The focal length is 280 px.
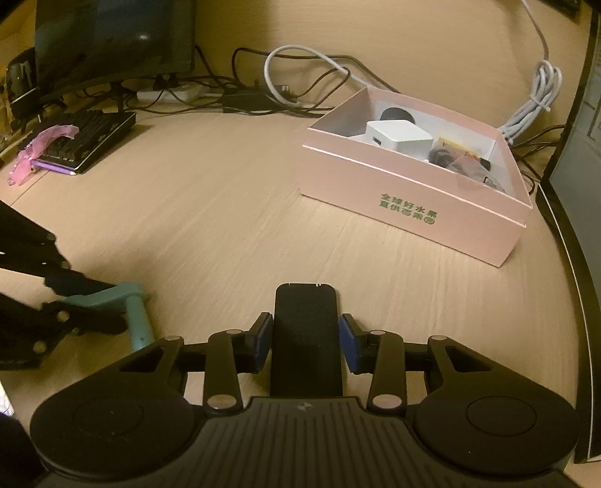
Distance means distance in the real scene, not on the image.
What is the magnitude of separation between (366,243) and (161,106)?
50.2 cm

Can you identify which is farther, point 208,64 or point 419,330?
point 208,64

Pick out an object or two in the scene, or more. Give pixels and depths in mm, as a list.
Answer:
- pink box (409, 210): 214 mm
- keyboard (83, 139): 293 mm
- flat black block (306, 330): 144 mm
- white cube-shaped adapter (398, 141): 213 mm

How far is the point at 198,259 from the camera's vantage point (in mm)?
199

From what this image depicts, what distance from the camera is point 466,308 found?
0.178 metres

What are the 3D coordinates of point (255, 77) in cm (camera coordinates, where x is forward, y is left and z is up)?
(43.9, 9.4, 32.7)

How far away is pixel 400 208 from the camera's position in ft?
0.713

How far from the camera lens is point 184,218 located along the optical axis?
23.0 cm

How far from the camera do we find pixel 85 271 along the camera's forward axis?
18.3 cm

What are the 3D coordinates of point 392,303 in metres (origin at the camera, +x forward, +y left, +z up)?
(0.181, -0.058, -0.034)

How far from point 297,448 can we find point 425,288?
172 mm

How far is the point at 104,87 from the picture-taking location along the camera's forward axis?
0.477m

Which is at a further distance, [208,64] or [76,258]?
[208,64]

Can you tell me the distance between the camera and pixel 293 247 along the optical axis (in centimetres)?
21.1

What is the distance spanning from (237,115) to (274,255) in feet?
1.000

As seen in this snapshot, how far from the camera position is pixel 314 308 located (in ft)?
0.507

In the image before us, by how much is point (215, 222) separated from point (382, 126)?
0.566ft

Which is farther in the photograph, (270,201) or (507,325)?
(270,201)
